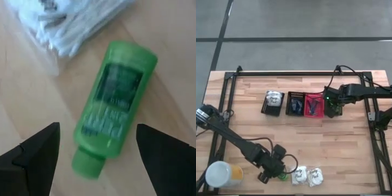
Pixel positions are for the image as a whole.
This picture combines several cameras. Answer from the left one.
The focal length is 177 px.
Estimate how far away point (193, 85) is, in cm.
14.3
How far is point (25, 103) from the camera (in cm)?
14.9
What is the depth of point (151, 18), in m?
0.147
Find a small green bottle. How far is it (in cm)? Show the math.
Location: (113, 103)
Edges: (83, 176), (136, 44)
Size in the image = √((136 − 83)² + (176 − 44)²) = 142 px
Physical size ≈ 10.0 cm
Depth = focal length × physical size / size in the image = 177 × 10.0 / 142 = 12.5 cm
